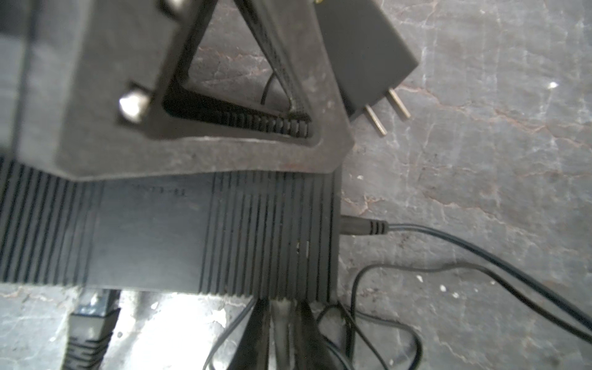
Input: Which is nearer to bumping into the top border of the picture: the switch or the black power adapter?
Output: The black power adapter
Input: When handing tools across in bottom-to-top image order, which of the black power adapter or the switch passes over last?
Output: The black power adapter
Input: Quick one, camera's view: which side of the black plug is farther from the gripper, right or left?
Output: Left
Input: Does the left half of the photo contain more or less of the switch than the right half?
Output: More
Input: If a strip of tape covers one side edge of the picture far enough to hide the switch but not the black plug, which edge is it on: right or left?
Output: Right
